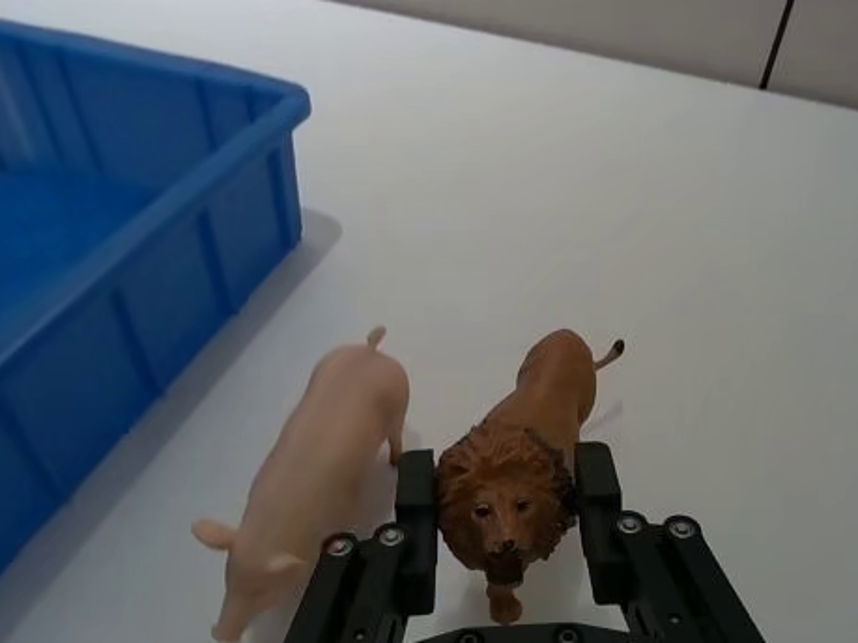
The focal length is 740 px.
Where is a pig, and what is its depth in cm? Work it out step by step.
Pixel: (307, 485)
Opposite edges: (227, 581), (397, 361)
Size in pixels = √((397 - 227)² + (581 - 361)²) = 278 px
Real size ≈ 7.8 cm
Depth = focal length · real size / size in pixels = 740 · 7.8 / 278 = 20.8 cm
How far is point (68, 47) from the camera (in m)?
0.32
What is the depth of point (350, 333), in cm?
30.1
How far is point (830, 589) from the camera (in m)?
0.23
